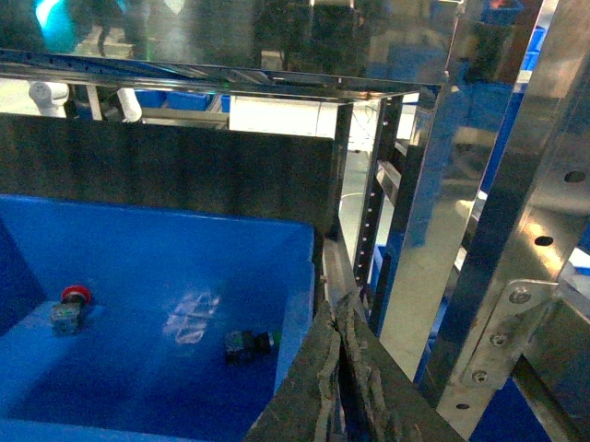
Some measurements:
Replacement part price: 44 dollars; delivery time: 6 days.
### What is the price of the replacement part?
44 dollars

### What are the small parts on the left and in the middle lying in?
They are lying in a blue bin.

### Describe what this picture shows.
A dark gripper points towards a blue bin holding a few small parts, with shiny metal posts and a dark horizontal panel around it.

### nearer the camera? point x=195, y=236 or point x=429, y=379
In this photo, of point x=195, y=236 and point x=429, y=379, the one closer to the camera is point x=429, y=379.

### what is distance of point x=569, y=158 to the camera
Seen from the camera, point x=569, y=158 lies at a depth of 0.231 meters.

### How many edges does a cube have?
A cube has 12 edges.

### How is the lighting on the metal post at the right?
It is bright enough to leave shiny reflections on the metal.

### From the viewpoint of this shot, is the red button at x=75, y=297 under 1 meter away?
yes

